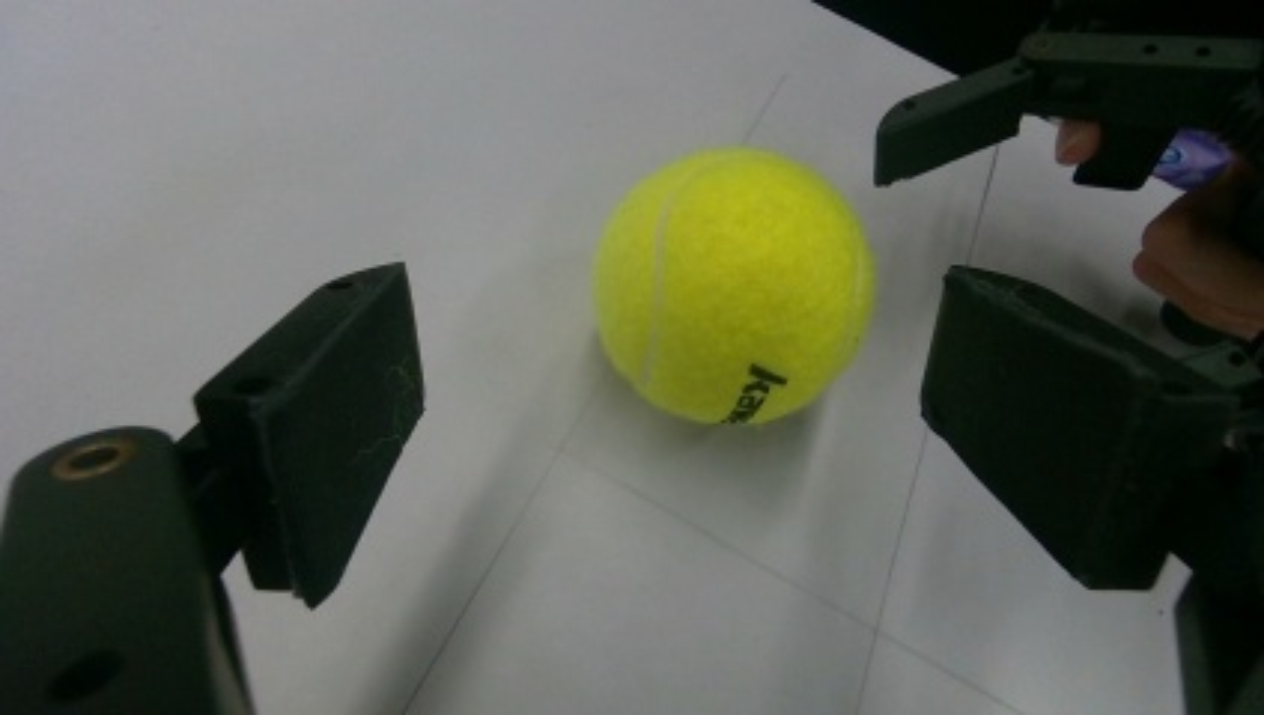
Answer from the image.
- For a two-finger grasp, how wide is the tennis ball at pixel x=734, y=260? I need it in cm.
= 6.2
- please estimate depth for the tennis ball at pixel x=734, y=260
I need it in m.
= 0.129
